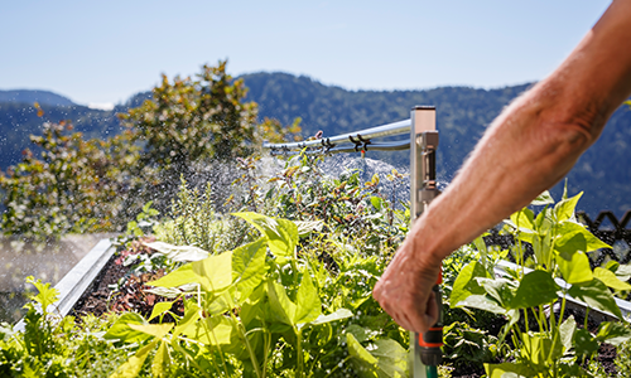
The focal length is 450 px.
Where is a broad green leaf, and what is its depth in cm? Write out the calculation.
Pixel: (178, 251)
Opposite edges: (143, 243), (207, 256)
Size in the image = √((207 - 143)² + (256 - 243)²) = 65 px
True size ≈ 12.7 cm
Distance = focal length × true size / size in the image = 450 × 12.7 / 65 = 87.9 cm
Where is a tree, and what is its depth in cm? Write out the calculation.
Pixel: (196, 130)
Opposite edges: (140, 156), (254, 102)
Size in the image = √((254 - 140)² + (156 - 102)²) = 126 px
True size ≈ 125.8 cm
Distance = focal length × true size / size in the image = 450 × 125.8 / 126 = 449.3 cm
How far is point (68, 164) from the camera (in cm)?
395.0
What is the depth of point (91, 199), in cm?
404.4
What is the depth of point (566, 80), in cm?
49.5
